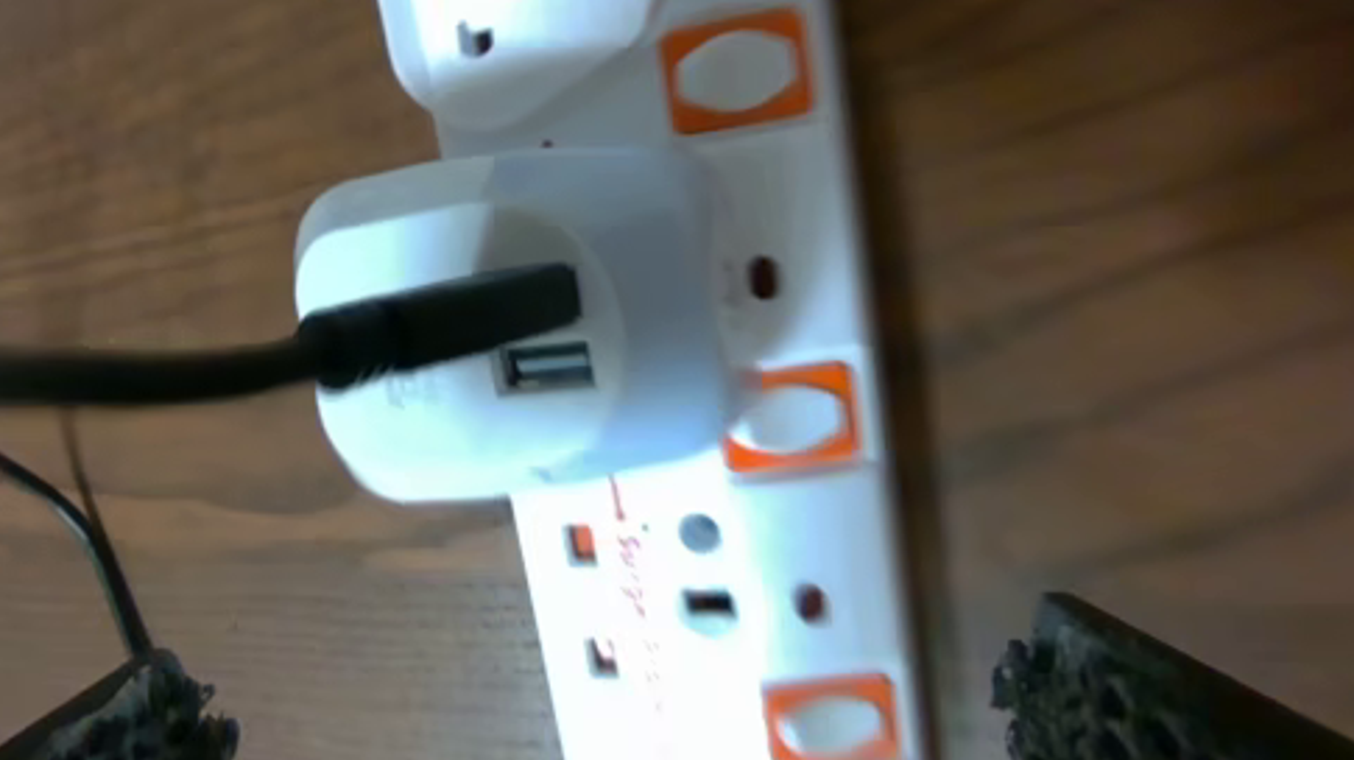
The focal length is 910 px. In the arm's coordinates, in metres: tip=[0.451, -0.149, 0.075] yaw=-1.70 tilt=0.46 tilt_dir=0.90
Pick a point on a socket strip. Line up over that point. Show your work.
Socket strip: at (716, 571)
Where the gripper would land: (717, 517)
Gap right in the image: about 0.000 m
Gap up in the image: about -0.009 m
Image right, in the arm's axes = (cos(yaw), sin(yaw)) = (cos(-1.70), sin(-1.70)) = (-0.129, -0.992)
Image up, in the arm's axes = (-sin(yaw), cos(yaw)) = (0.992, -0.129)
Move = gap right * image right + gap up * image up = 0.000 * (-0.129, -0.992) + (-0.009) * (0.992, -0.129) = (-0.009, 0.001) m
New position = tip + move = (0.451, -0.149) + (-0.009, 0.001) = (0.442, -0.148) m
Distance to move = sqrt((-0.009)^2 + 0.001^2) = 0.009 m
Lined up before the move (within 0.02 m)? 0.009 < 0.02, so yes
